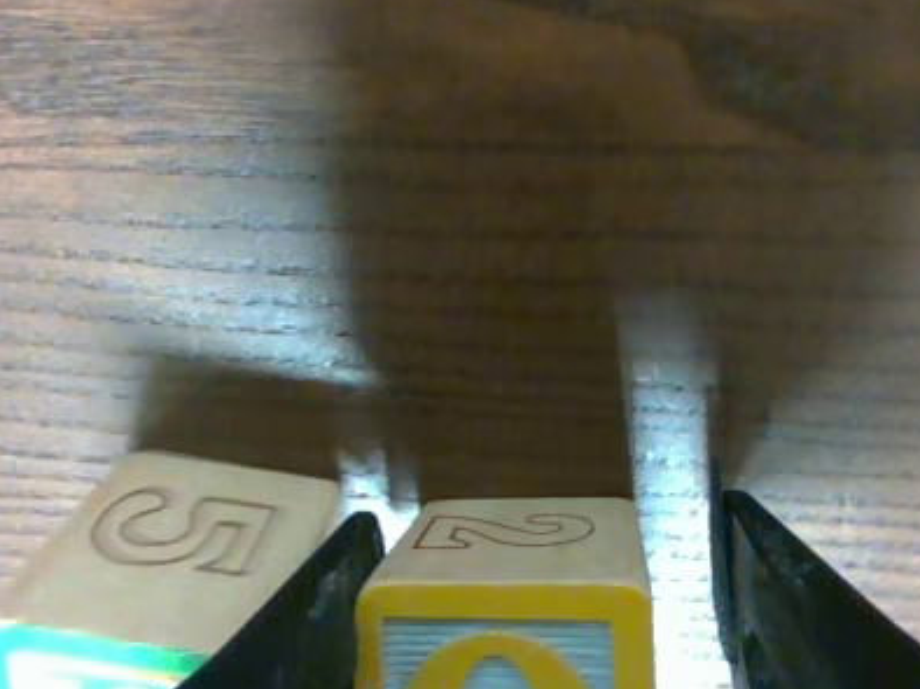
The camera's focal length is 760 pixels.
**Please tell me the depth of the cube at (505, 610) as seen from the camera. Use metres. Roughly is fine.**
0.08 m

